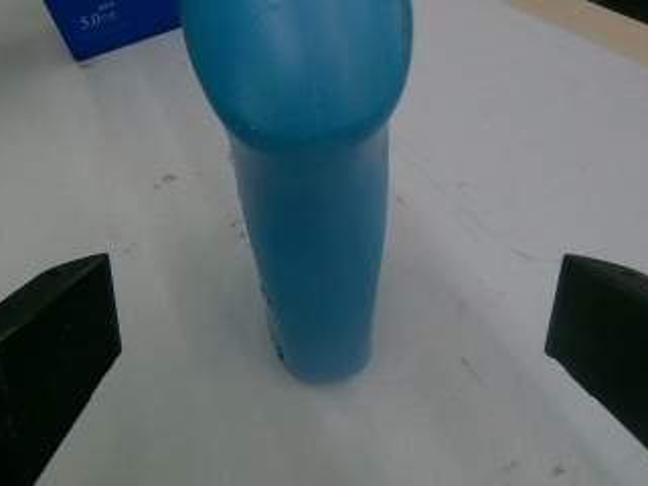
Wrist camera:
Verify: the point at (365, 452) has smaller depth from the camera than the bottle seen at (308, 203). No
Verify: the point at (314, 110) has smaller depth from the camera than the point at (563, 418). Yes
Verify: the point at (331, 100) has smaller depth from the camera than the point at (460, 278). Yes
Depth estimate for the point at (213, 75), please. In cm, please. Roughly is fine. 9 cm
Camera distance of the point at (395, 82) in cm? Roughly is fine. 9 cm
how far between the point at (331, 100) and the bottle seen at (308, 203)
In cm, please. Roughly is fine. 3 cm
